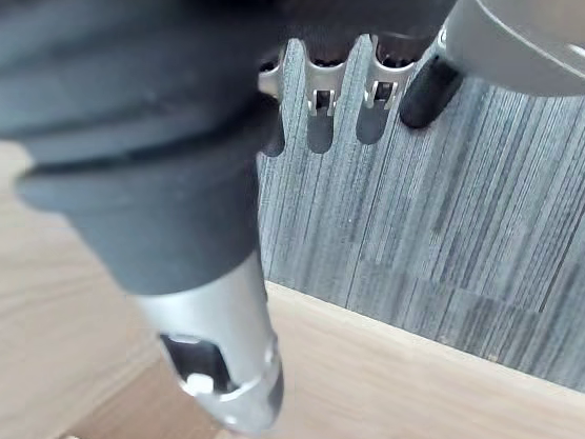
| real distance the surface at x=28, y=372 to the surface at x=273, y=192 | 467 mm. |
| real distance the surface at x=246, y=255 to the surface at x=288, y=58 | 609 mm. |
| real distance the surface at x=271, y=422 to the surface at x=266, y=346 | 29 mm. |
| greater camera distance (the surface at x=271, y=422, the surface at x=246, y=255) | The surface at x=271, y=422. |
